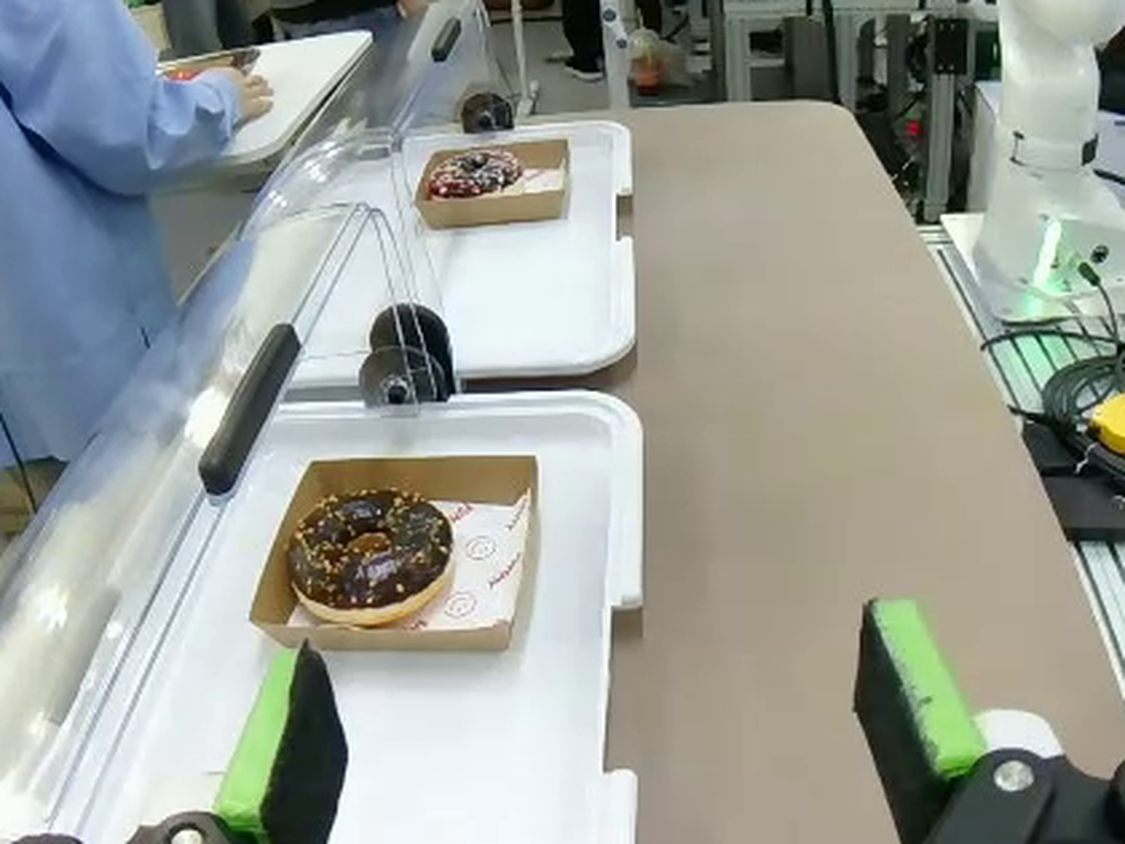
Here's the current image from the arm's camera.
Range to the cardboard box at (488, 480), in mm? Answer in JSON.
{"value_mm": 570}
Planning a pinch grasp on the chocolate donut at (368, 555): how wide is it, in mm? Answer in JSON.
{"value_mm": 89}
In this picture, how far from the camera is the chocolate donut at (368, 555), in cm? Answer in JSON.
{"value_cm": 52.0}
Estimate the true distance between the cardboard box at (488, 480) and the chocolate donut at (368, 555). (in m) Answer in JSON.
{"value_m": 0.090}
